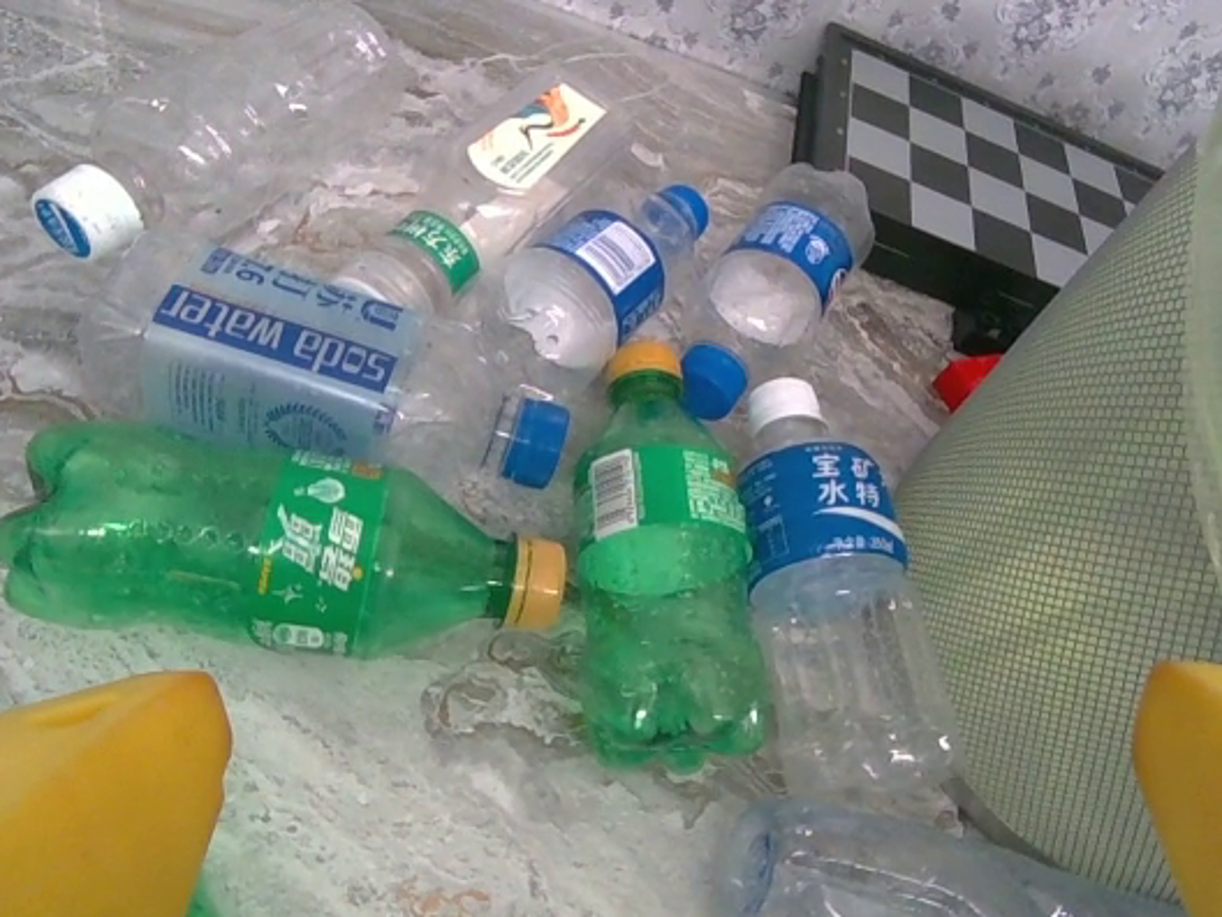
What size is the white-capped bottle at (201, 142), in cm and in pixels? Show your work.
Real span ≈ 16.4 cm
Endpoints: (57, 245), (375, 20)
Span in pixels = √((375 − 57)² + (245 − 20)²) = 390 px
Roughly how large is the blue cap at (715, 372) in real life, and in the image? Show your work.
Real span ≈ 3.1 cm
Endpoints: (715, 346), (715, 420)
Span in pixels = 420 − 346 = 74 px
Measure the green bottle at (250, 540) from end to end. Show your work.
Real span ≈ 15.7 cm
Endpoints: (12, 513), (564, 576)
Span in pixels = √((564 − 12)² + (576 − 513)²) = 556 px
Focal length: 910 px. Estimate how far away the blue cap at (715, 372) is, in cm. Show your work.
Depth = focal length × real span ÷ span in pixels = 910 × 3.1 ÷ 74 = 38.1 cm
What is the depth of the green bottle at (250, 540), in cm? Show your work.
Depth = focal length × real span ÷ span in pixels = 910 × 15.7 ÷ 556 = 25.7 cm
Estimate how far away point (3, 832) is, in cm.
6.4
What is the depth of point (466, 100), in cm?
49.3
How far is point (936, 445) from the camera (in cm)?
38.0
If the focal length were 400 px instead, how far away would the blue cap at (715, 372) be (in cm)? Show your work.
Depth = focal length × real span ÷ span in pixels = 400 × 3.1 ÷ 74 = 16.8 cm
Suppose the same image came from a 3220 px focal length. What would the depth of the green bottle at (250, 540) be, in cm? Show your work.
Depth = focal length × real span ÷ span in pixels = 3220 × 15.7 ÷ 556 = 90.9 cm
